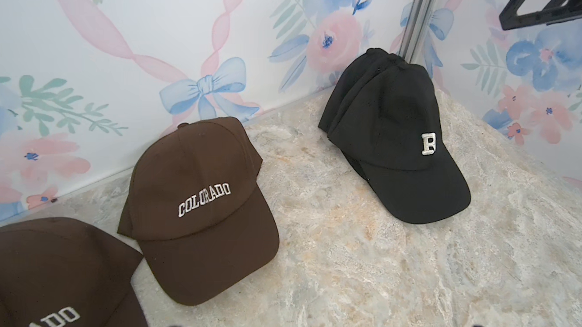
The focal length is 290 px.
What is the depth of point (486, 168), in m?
0.536
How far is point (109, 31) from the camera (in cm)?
35.8
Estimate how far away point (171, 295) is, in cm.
34.6
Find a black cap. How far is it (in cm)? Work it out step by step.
Pixel: (386, 134)
Edge pixels: (358, 81), (463, 209)
Span in pixels = √((463 - 358)² + (209 - 81)²) = 166 px
Actual span ≈ 25.2 cm
Distance = focal length × actual span / span in pixels = 290 × 25.2 / 166 = 44.0 cm
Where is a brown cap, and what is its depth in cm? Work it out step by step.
Pixel: (197, 218)
Edge pixels: (156, 141), (243, 277)
Span in pixels = √((243 - 156)² + (277 - 141)²) = 161 px
Actual span ≈ 19.6 cm
Distance = focal length × actual span / span in pixels = 290 × 19.6 / 161 = 35.3 cm
